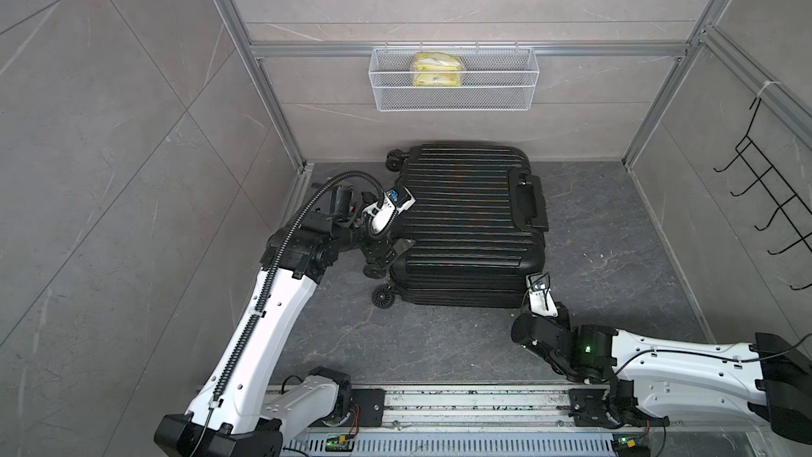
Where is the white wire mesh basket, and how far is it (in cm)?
(420, 79), 88.1 cm
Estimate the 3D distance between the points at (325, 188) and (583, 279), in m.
0.767
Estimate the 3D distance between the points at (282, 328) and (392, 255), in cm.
23.0
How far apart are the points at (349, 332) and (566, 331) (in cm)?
52.8
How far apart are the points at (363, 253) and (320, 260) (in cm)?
16.6
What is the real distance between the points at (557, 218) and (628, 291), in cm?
27.9
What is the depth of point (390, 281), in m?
0.833
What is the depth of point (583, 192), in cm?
115.3
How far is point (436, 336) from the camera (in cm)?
85.6
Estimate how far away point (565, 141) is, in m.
1.195
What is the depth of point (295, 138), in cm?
119.2
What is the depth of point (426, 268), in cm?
74.4
